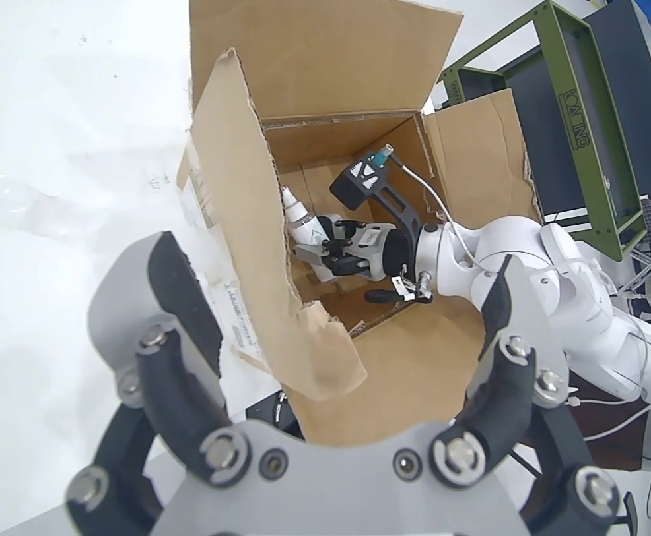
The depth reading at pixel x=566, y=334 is 29 cm.
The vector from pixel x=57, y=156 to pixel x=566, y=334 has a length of 57 cm.
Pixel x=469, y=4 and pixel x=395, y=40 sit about 242 cm from each other.
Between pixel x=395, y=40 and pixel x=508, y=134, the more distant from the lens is pixel x=508, y=134.
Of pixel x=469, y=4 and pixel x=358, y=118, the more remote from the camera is pixel x=469, y=4.
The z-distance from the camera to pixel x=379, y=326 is 36 cm.
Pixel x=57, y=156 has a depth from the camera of 35 cm.
